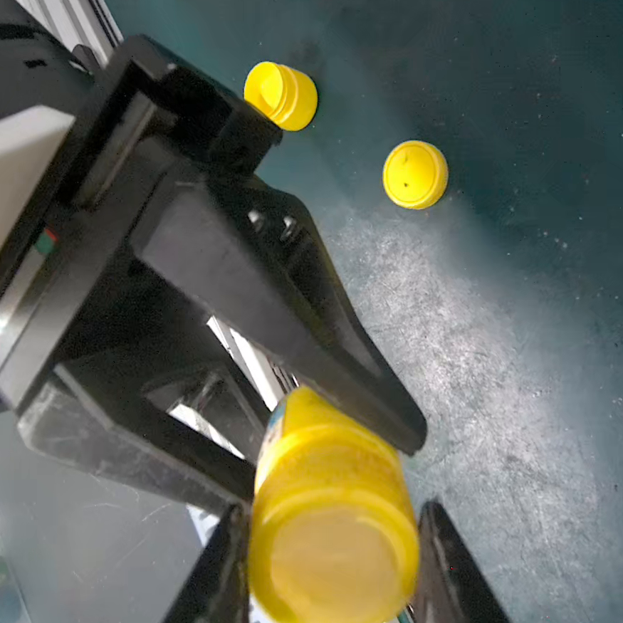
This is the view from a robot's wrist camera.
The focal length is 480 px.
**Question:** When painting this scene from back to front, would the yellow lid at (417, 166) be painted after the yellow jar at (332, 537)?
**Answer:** no

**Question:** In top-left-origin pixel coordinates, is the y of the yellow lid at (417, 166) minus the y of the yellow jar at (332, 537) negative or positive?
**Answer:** negative

